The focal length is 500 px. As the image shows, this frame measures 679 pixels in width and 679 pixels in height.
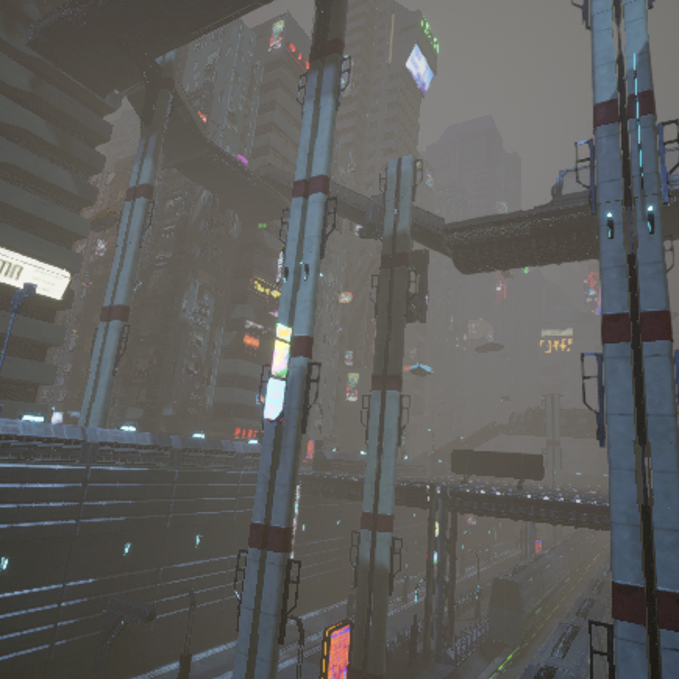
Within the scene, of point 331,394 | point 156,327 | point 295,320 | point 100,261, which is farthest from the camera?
point 331,394

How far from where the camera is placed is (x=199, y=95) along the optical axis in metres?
55.6

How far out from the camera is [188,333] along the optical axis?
4917cm

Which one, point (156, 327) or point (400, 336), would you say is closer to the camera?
point (400, 336)

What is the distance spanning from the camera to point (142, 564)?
31.6m

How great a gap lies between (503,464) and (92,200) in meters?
40.3

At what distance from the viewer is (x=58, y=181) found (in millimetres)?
40130

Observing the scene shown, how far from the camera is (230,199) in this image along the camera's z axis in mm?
51646

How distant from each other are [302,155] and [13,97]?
1017 inches

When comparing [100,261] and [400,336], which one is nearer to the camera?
[400,336]

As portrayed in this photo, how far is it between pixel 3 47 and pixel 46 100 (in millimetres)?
4060

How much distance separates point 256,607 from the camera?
22.9 m

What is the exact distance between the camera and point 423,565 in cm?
6581

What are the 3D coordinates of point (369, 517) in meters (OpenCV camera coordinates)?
(2.02, 11.50, 32.31)

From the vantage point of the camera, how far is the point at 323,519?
47549 millimetres

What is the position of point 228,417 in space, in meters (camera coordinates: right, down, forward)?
(-11.00, 7.87, 51.32)

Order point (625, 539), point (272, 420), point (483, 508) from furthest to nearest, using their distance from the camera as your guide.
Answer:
point (483, 508)
point (272, 420)
point (625, 539)

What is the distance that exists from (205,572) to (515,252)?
3085 cm

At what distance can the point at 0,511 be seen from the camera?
2519 cm

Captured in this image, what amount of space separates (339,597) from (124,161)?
182 ft

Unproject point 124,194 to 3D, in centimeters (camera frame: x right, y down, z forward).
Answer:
(-2502, -1703, 6024)

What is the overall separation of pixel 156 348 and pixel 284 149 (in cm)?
2907
